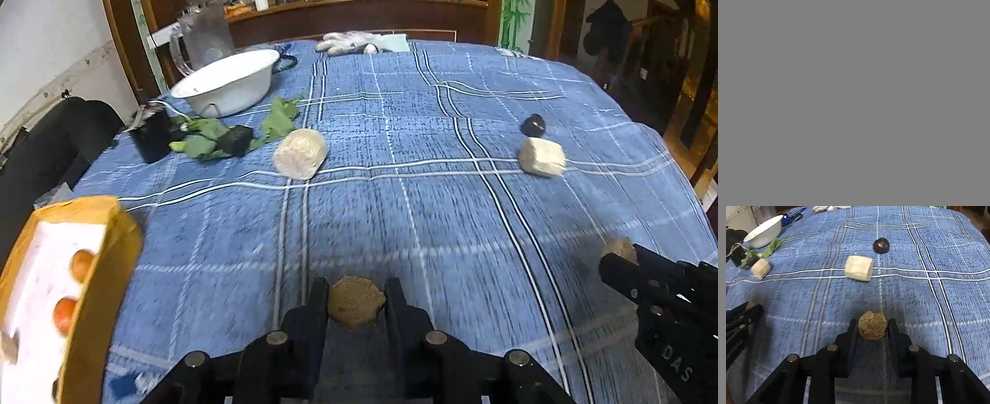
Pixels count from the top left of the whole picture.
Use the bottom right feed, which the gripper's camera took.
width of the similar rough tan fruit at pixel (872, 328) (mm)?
24 millimeters
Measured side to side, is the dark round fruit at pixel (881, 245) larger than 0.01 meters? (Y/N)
Y
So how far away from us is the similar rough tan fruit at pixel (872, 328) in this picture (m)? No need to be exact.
0.10 meters
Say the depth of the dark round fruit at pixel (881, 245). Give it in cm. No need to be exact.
19 centimeters
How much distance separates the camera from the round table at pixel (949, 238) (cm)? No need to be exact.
21 centimeters
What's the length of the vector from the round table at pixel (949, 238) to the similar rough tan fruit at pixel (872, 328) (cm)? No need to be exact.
23 centimeters
